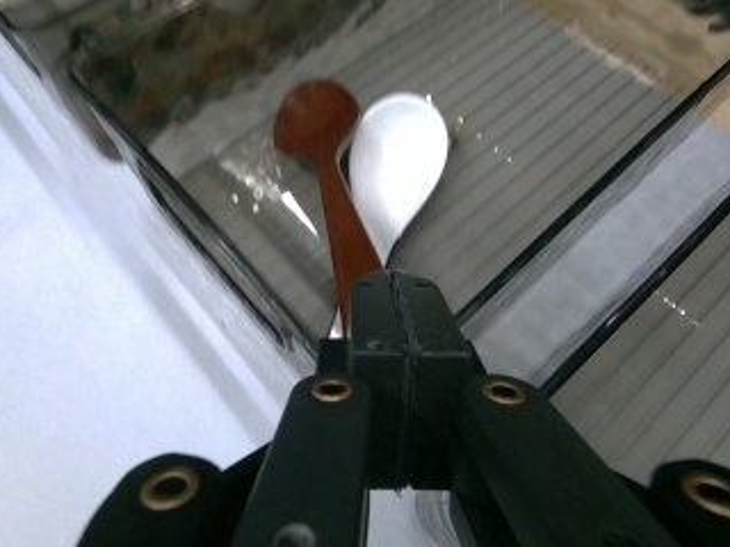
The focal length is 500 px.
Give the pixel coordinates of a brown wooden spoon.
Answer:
[327, 160]

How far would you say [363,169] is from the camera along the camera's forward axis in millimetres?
225

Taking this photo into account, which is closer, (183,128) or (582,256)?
(582,256)

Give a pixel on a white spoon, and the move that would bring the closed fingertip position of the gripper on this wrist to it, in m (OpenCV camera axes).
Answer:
[400,156], offset (0.013, -0.060, 0.115)

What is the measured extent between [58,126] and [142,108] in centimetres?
6.2

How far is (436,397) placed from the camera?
3.16 inches

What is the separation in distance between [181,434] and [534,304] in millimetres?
151

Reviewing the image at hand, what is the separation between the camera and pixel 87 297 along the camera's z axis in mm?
208

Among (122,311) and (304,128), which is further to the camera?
(304,128)

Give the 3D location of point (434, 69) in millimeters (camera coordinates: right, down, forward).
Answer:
(37, -110, 269)

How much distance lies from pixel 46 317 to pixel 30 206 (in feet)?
0.205

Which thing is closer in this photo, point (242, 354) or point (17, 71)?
point (242, 354)

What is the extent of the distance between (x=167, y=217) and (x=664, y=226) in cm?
22.5

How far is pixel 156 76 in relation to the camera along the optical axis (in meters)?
0.218

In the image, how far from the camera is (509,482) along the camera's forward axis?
60 millimetres

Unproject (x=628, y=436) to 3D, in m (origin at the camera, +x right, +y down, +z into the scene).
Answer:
(0.097, 0.060, 0.187)

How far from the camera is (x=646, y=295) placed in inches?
8.16

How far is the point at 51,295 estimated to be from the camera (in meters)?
0.208

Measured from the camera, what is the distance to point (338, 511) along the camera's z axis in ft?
0.173
